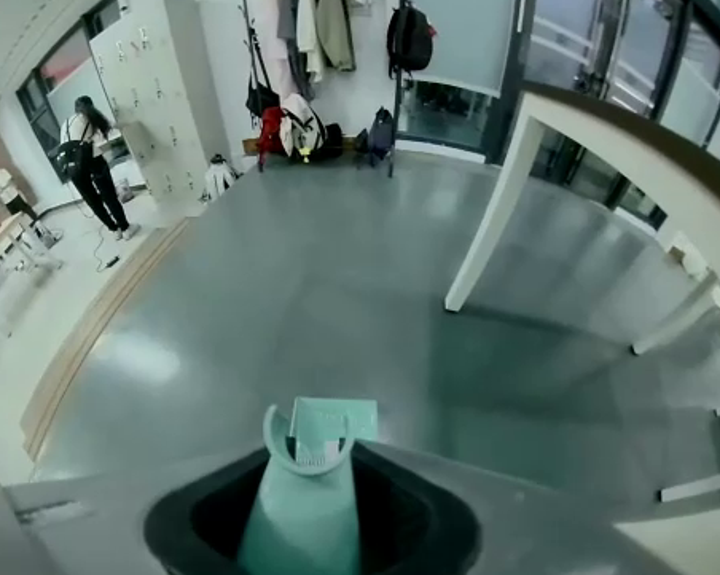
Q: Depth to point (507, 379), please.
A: 74 cm
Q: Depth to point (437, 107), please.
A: 194 cm
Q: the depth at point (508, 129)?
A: 194 cm
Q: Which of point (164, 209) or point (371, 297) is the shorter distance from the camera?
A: point (371, 297)
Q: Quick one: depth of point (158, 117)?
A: 137 cm
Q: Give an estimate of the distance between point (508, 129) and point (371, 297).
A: 225 cm
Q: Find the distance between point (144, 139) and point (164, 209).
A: 71 cm
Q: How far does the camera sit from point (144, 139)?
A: 148 cm
